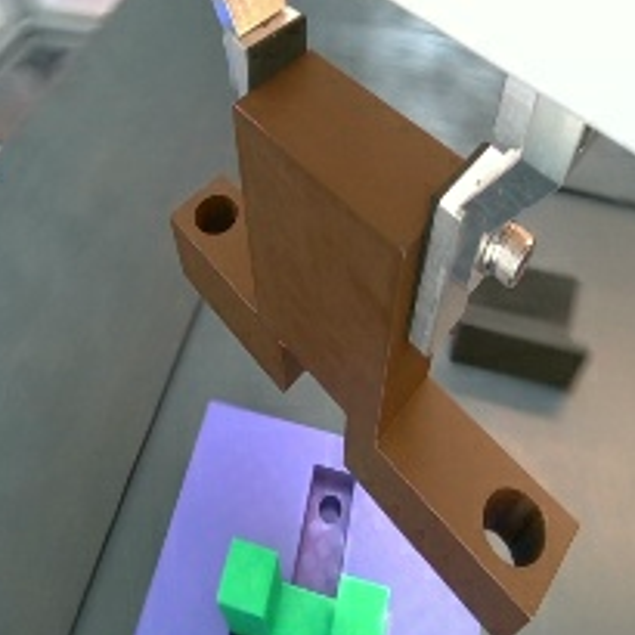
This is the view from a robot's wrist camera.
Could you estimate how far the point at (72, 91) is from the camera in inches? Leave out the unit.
18.5
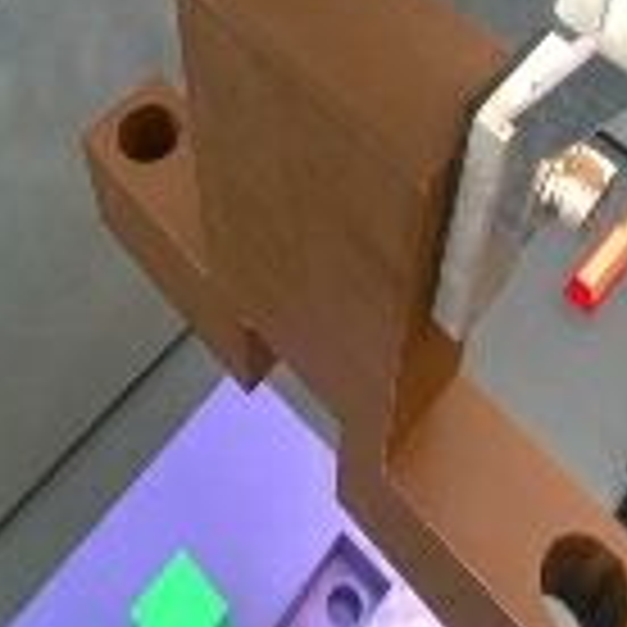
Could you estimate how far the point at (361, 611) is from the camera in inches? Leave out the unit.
15.1
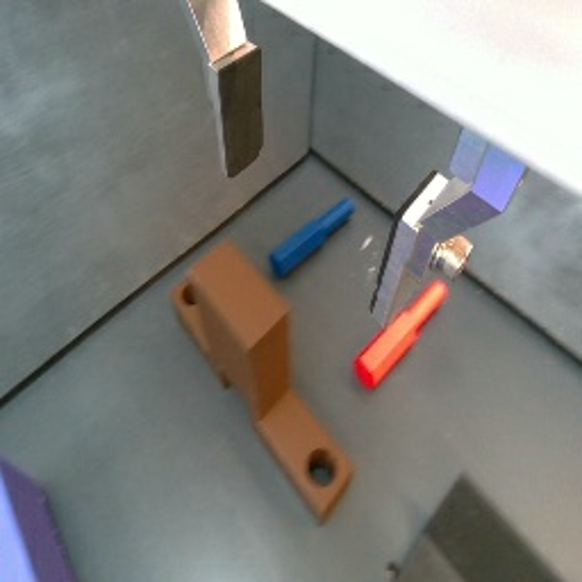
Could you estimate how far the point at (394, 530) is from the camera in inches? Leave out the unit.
9.3
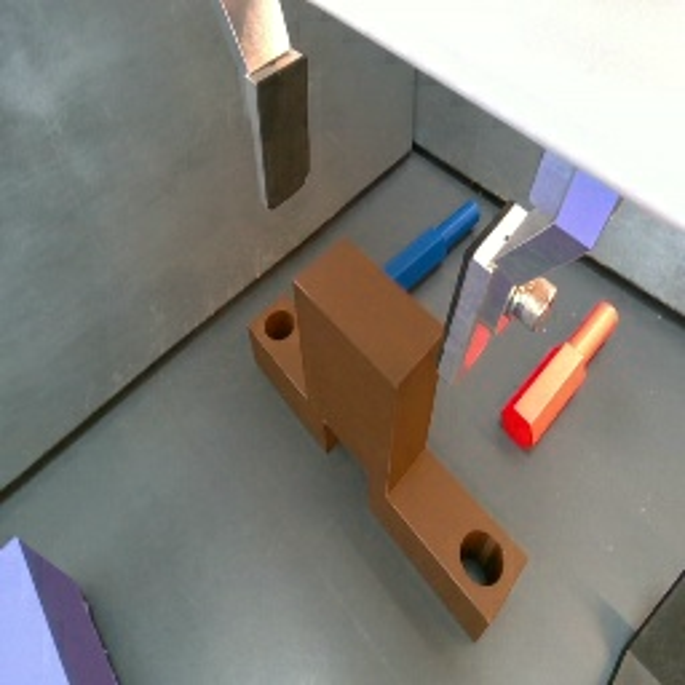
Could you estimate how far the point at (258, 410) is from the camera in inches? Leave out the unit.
10.6
